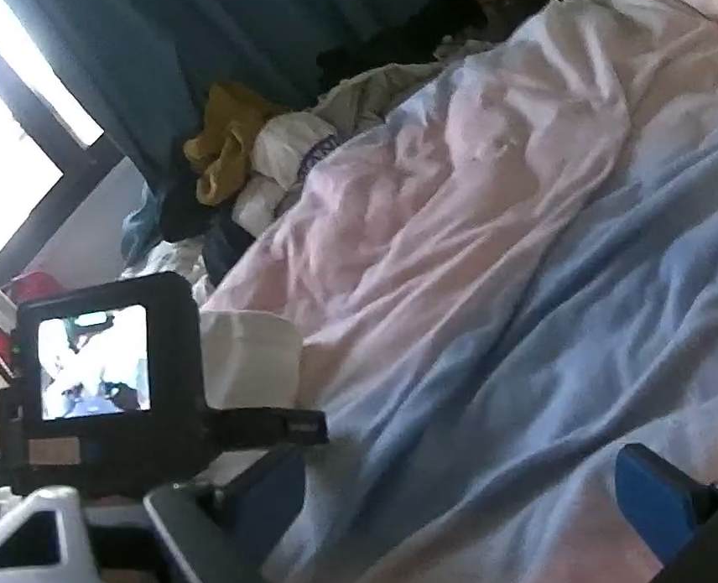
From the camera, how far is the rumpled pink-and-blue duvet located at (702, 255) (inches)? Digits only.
10.7

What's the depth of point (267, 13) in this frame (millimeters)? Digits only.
1536

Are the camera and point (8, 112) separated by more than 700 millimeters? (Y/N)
Y

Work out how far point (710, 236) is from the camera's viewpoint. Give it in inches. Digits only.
10.8

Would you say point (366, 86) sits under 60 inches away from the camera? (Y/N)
Y

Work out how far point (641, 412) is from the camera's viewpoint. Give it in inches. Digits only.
9.1

